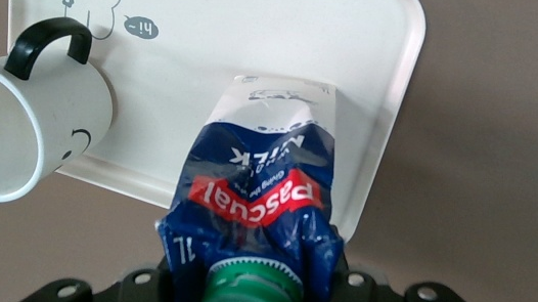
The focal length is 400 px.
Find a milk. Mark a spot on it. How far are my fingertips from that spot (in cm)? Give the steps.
Where the fingertips would meet: at (262, 247), depth: about 16.4 cm
Milk: at (256, 193), depth: about 14.0 cm
Ahead = object depth - fingertip depth = 14.0 - 16.4 = -2.4 cm
Right of the fingertips: about -0.1 cm
Down from the fingertips: about -2.8 cm
Straight-line distance = sqrt(ahead^2 + right^2 + down^2) = sqrt((-2.4)^2 + (-0.1)^2 + (-2.8)^2) = 3.7 cm
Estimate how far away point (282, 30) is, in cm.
28.7
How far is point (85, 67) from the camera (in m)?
0.304
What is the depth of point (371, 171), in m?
0.302
